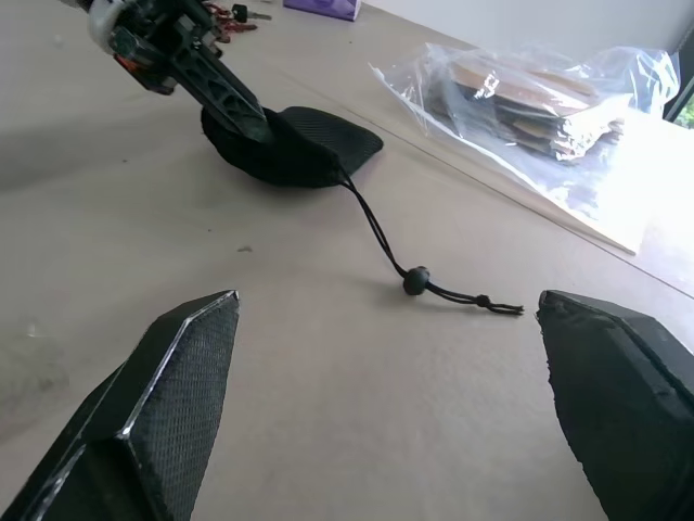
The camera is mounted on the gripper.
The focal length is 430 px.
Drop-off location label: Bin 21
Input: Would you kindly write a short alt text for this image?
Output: A black drawstring pouch on a pale table, seen between two dark gripper fingers.
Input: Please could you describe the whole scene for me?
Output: Two dark gripper fingers frame the bottom of the view over a pale tabletop. Near the upper left, another mechanical arm reaches a black pouch-like item with a cord trailing from it. A clear plastic bag with something inside lies at the upper right, and part of a purple object is visible at the top edge.
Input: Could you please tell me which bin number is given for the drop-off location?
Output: Bin 21
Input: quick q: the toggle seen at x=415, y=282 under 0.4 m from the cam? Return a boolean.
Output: true
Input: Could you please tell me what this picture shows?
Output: It shows a robot gripper's view of a light tabletop, where another mechanical arm reaches a small black pouch-like item with a drawstring, near a clear plastic bag.
